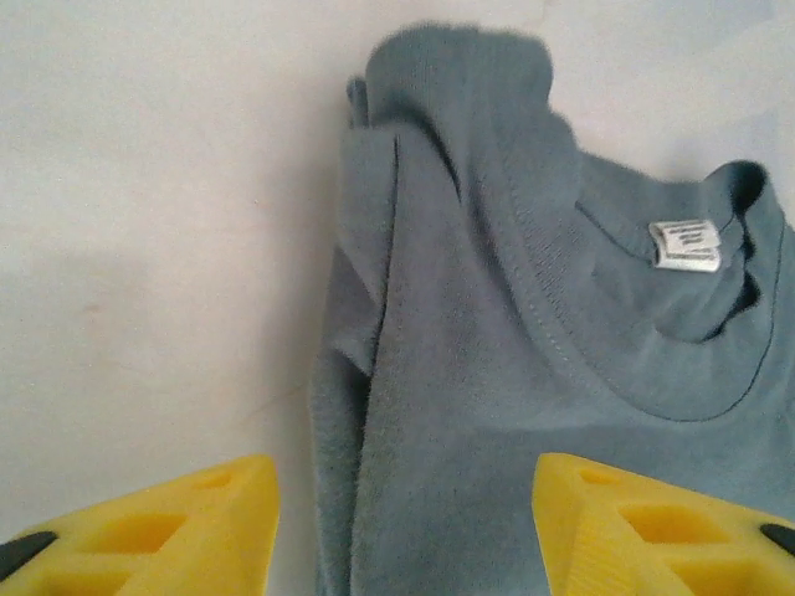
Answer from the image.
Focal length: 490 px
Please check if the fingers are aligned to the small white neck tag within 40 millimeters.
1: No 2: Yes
1
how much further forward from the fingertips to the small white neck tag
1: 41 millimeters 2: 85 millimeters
2
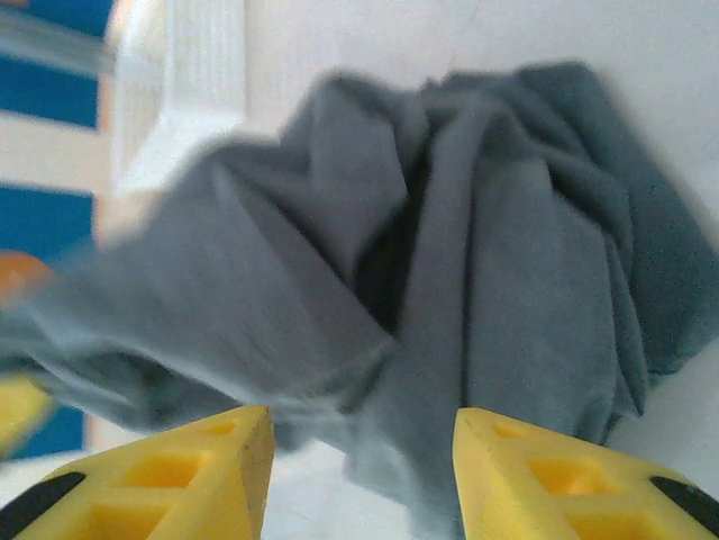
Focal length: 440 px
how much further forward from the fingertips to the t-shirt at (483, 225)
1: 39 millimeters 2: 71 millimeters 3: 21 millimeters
2
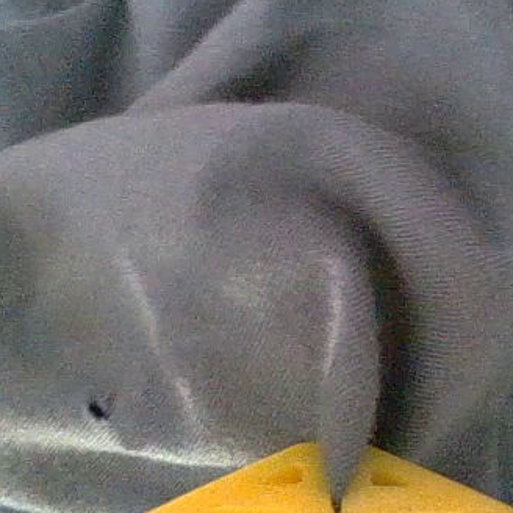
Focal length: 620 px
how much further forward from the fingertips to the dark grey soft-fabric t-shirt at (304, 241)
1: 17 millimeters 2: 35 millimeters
1
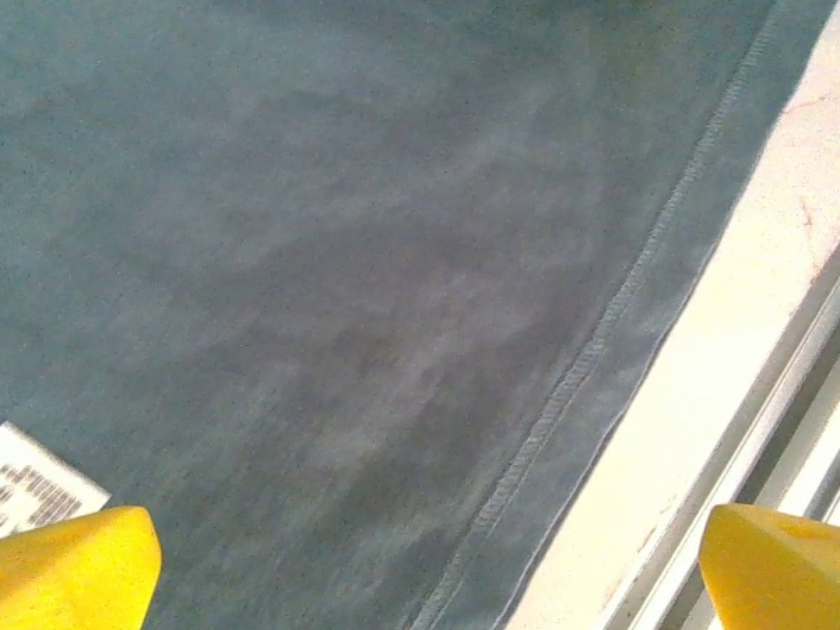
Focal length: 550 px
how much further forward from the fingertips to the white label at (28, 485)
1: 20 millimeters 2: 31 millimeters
2
